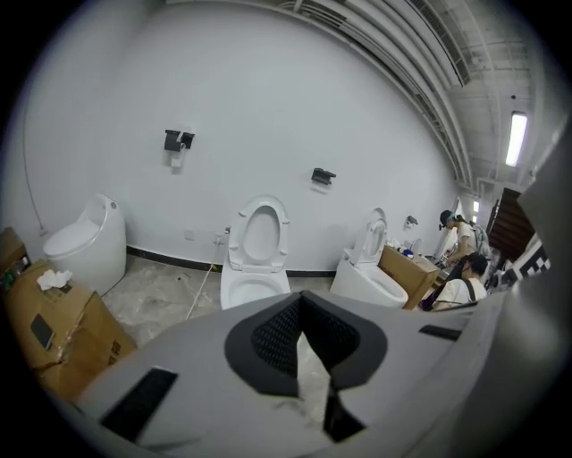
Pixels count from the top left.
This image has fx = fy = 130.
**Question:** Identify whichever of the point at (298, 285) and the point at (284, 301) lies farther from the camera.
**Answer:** the point at (298, 285)

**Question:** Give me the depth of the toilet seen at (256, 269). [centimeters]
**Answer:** 74.1 cm

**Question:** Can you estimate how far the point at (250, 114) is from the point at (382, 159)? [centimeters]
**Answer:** 134.6 cm

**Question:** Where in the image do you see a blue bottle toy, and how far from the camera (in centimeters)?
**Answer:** I don't see the blue bottle toy anywhere in the frame.

